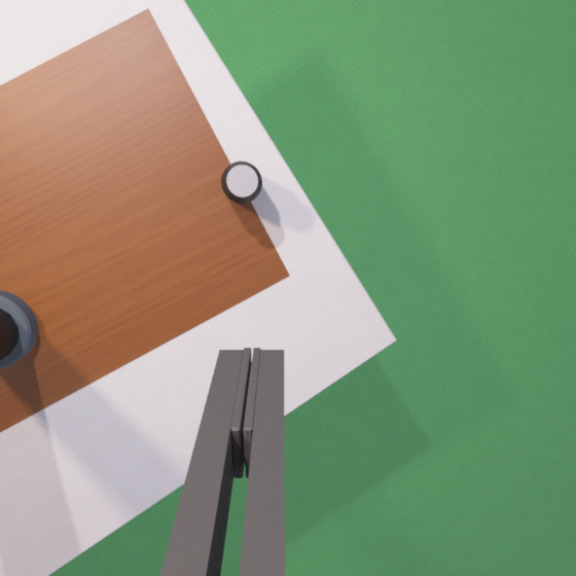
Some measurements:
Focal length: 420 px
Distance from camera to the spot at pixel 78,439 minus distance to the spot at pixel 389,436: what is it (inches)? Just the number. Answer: -44.7
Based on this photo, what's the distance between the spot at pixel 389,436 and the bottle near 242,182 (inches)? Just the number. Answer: 59.2
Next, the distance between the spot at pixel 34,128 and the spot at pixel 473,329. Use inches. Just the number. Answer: 61.7
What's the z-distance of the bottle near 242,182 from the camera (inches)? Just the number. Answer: 15.8
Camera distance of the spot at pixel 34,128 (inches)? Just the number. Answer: 17.6
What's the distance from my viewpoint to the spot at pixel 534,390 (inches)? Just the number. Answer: 67.1
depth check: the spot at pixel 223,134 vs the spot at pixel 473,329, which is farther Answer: spot at pixel 473,329
